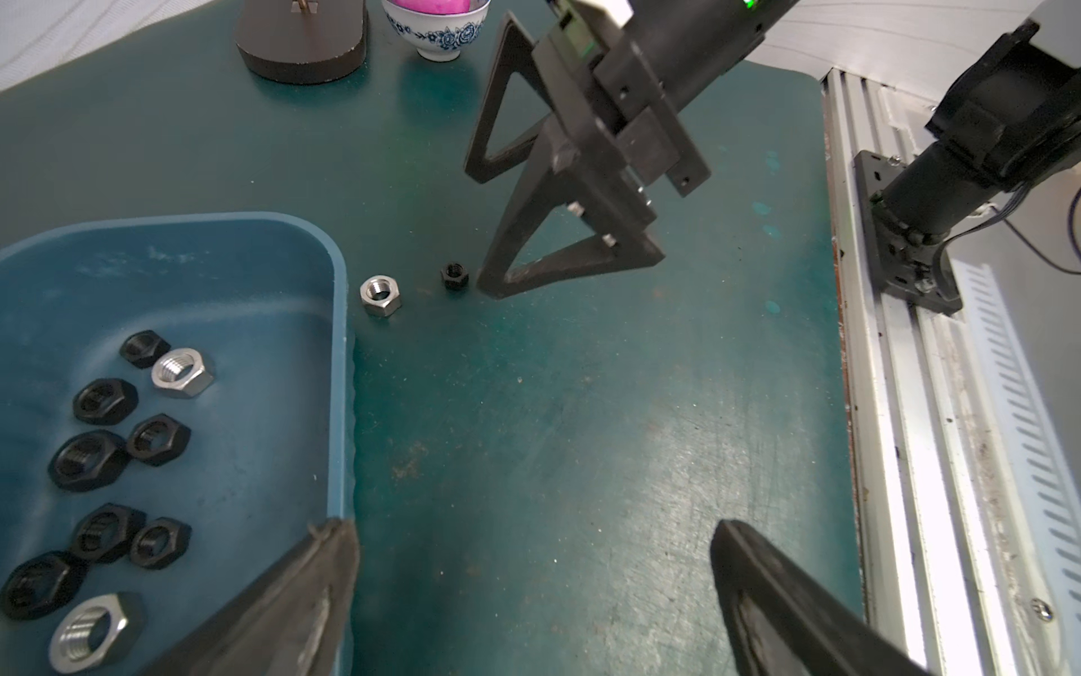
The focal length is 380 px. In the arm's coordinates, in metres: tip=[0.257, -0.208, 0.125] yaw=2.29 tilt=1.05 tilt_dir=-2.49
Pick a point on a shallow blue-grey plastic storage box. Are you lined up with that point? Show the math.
Shallow blue-grey plastic storage box: pixel (234, 283)
Going straight down, the gripper lands at: (508, 567)
Error right in the image: about -0.168 m
Error up in the image: about 0.133 m
Image right, in the arm's axes = (cos(yaw), sin(yaw)) = (cos(2.29), sin(2.29)) = (-0.659, 0.752)
Image up, in the arm's axes = (-sin(yaw), cos(yaw)) = (-0.752, -0.659)
Move = error right * image right + error up * image up = -0.168 * (-0.659, 0.752) + 0.133 * (-0.752, -0.659) = (0.011, -0.214) m
Goal = tip + move = (0.257, -0.208) + (0.011, -0.214) = (0.268, -0.422) m
Distance to move = sqrt(0.011^2 + (-0.214)^2) = 0.214 m
Lined up (within 0.02 m)? 0.214 >= 0.02, so no
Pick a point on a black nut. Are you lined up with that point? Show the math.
Black nut: pixel (88, 463)
Going straight down, the gripper lands at: (508, 567)
Error right in the image: about -0.202 m
Error up in the image: about 0.039 m
Image right, in the arm's axes = (cos(yaw), sin(yaw)) = (cos(2.29), sin(2.29)) = (-0.659, 0.752)
Image up, in the arm's axes = (-sin(yaw), cos(yaw)) = (-0.752, -0.659)
Move = error right * image right + error up * image up = -0.202 * (-0.659, 0.752) + 0.039 * (-0.752, -0.659) = (0.104, -0.178) m
Goal = tip + move = (0.257, -0.208) + (0.104, -0.178) = (0.361, -0.386) m
Distance to move = sqrt(0.104^2 + (-0.178)^2) = 0.206 m
Lined up (within 0.02 m)? 0.206 >= 0.02, so no
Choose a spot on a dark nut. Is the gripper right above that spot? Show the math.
Dark nut: pixel (107, 531)
Going straight down, the gripper lands at: (508, 567)
Error right in the image: about -0.182 m
Error up in the image: about 0.012 m
Image right, in the arm's axes = (cos(yaw), sin(yaw)) = (cos(2.29), sin(2.29)) = (-0.659, 0.752)
Image up, in the arm's axes = (-sin(yaw), cos(yaw)) = (-0.752, -0.659)
Move = error right * image right + error up * image up = -0.182 * (-0.659, 0.752) + 0.012 * (-0.752, -0.659) = (0.111, -0.145) m
Goal = tip + move = (0.257, -0.208) + (0.111, -0.145) = (0.368, -0.353) m
Distance to move = sqrt(0.111^2 + (-0.145)^2) = 0.183 m
Lined up (within 0.02 m)? 0.183 >= 0.02, so no
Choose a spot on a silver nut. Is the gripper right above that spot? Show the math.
Silver nut: pixel (182, 374)
Going straight down, the gripper lands at: (508, 567)
Error right in the image: about -0.184 m
Error up in the image: about 0.086 m
Image right, in the arm's axes = (cos(yaw), sin(yaw)) = (cos(2.29), sin(2.29)) = (-0.659, 0.752)
Image up, in the arm's axes = (-sin(yaw), cos(yaw)) = (-0.752, -0.659)
Move = error right * image right + error up * image up = -0.184 * (-0.659, 0.752) + 0.086 * (-0.752, -0.659) = (0.057, -0.195) m
Goal = tip + move = (0.257, -0.208) + (0.057, -0.195) = (0.314, -0.403) m
Distance to move = sqrt(0.057^2 + (-0.195)^2) = 0.203 m
Lined up (within 0.02 m)? 0.203 >= 0.02, so no
